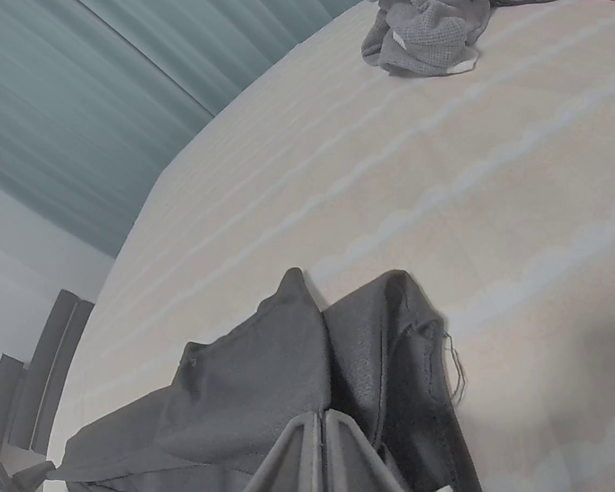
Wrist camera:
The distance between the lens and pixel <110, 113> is 139.7 cm.
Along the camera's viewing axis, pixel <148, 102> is 137.9 cm out.
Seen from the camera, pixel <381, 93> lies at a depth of 28.6 cm.
